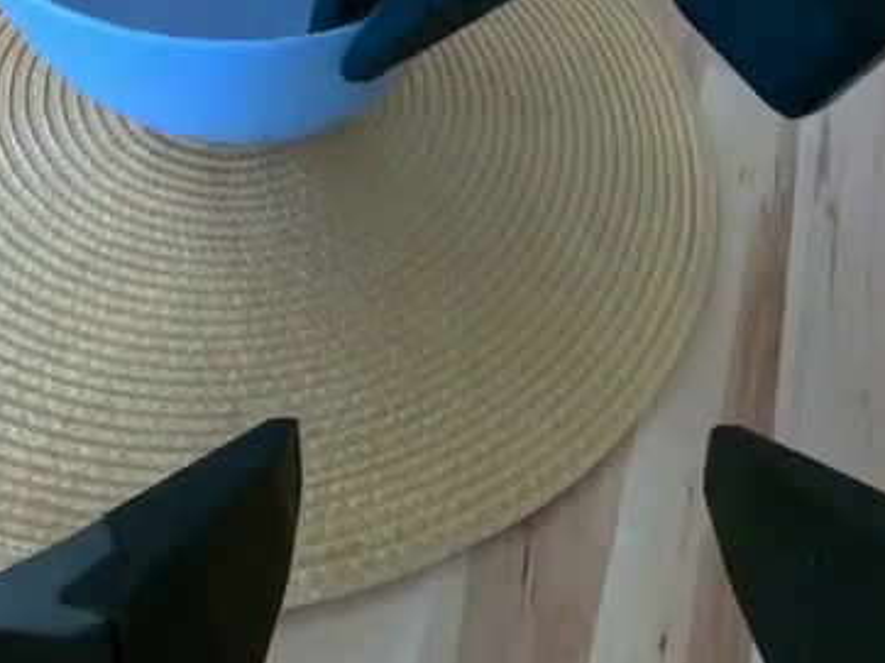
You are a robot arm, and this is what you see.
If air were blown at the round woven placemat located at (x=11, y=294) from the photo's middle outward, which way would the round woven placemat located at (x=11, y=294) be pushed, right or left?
Left
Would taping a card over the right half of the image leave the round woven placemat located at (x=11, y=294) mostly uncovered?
Yes
